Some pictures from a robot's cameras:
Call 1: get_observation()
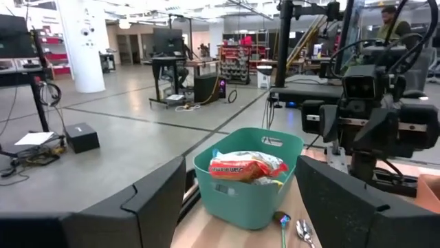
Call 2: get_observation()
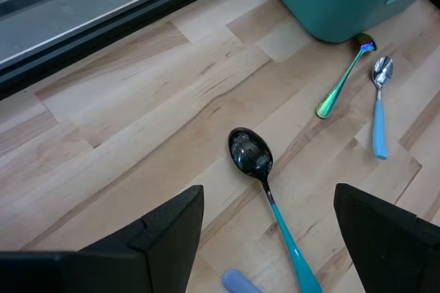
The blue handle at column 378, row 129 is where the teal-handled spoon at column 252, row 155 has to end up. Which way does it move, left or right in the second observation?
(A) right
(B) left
A
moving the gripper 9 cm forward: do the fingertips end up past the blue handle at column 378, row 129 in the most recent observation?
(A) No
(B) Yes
A
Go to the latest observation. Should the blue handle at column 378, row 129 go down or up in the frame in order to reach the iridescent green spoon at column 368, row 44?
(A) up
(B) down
A
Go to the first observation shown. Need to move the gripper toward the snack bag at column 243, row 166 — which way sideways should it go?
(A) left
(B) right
B
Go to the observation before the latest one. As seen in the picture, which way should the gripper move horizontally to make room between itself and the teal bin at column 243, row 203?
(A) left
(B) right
A
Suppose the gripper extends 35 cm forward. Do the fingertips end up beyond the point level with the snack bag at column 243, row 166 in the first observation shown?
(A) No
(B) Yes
B
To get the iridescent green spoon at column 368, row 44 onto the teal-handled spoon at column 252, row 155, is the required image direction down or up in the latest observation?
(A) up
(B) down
B
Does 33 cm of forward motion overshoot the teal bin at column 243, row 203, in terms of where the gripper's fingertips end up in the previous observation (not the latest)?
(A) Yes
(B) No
A
